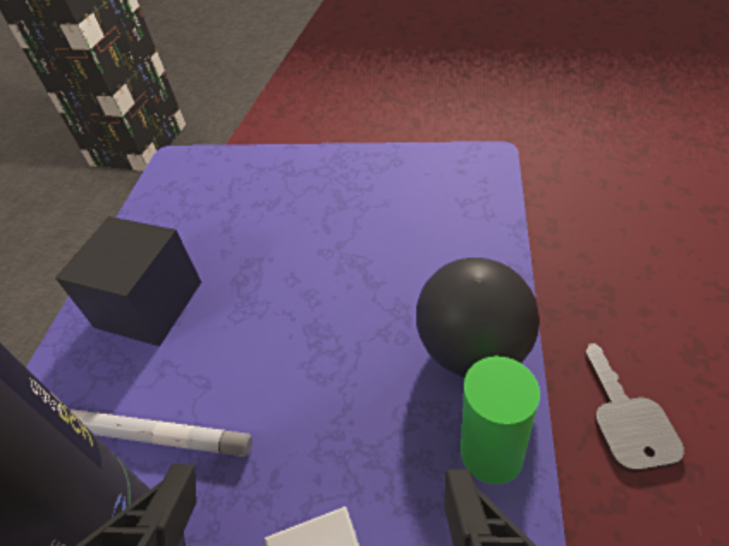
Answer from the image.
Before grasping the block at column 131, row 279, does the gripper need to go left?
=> Yes.
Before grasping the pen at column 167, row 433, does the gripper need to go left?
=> Yes.
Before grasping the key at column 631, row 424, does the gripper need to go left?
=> No.
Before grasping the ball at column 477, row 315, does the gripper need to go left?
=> No.
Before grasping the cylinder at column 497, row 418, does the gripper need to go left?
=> No.
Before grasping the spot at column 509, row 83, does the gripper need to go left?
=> No.
